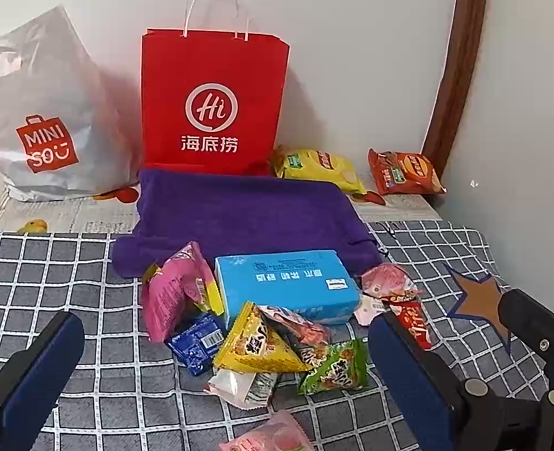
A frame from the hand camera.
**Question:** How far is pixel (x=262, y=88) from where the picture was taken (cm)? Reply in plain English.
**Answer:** From the lens, pixel (x=262, y=88) is about 51.4 centimeters away.

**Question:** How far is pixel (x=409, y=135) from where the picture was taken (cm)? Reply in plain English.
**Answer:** From the lens, pixel (x=409, y=135) is about 80.3 centimeters away.

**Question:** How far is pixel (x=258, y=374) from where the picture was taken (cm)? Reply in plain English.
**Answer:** From the lens, pixel (x=258, y=374) is about 31.9 centimeters away.

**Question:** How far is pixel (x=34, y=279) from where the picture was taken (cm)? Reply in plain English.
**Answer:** From the lens, pixel (x=34, y=279) is about 35.5 centimeters away.

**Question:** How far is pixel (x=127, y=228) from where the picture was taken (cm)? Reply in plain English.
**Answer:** From the lens, pixel (x=127, y=228) is about 48.0 centimeters away.

